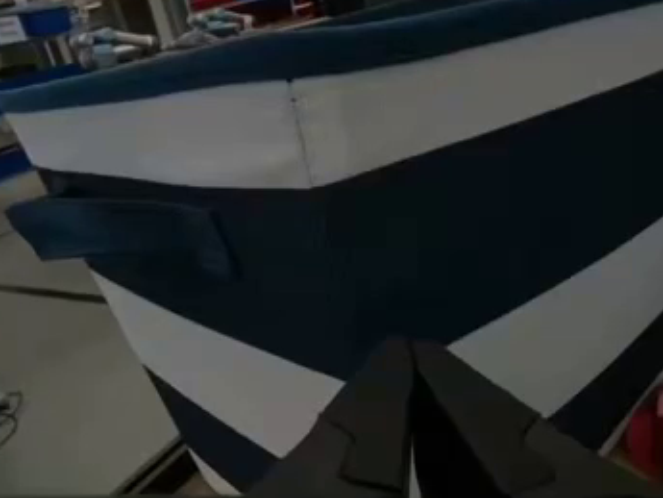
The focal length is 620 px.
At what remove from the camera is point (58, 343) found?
245.5cm

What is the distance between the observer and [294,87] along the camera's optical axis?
0.468ft

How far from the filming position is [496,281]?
0.642 feet

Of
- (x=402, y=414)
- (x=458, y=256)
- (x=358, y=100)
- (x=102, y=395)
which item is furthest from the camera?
(x=102, y=395)

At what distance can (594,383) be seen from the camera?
0.27 meters

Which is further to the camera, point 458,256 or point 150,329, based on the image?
point 150,329

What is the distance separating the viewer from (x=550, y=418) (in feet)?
0.82

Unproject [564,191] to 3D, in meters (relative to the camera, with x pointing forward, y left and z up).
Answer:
(0.198, -0.075, 0.019)

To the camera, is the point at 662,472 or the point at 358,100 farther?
the point at 662,472

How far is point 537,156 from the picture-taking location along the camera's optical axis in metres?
0.18

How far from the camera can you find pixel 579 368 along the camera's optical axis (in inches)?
9.92

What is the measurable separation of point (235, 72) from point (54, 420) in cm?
205.8

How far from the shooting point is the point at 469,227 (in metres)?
0.18

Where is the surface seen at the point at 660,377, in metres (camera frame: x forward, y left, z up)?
(0.352, -0.192, -0.075)

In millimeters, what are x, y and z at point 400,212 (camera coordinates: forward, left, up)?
(165, -18, 10)

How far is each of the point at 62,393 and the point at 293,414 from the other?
2.10m

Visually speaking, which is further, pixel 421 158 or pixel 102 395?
pixel 102 395

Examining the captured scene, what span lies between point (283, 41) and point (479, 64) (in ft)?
0.17

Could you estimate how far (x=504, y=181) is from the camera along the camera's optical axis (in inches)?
7.08

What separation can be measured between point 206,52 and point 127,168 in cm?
7.2

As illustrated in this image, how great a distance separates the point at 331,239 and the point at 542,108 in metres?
0.07

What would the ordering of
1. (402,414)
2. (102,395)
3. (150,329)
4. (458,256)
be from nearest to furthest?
(402,414) → (458,256) → (150,329) → (102,395)

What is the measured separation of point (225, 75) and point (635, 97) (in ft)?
0.44
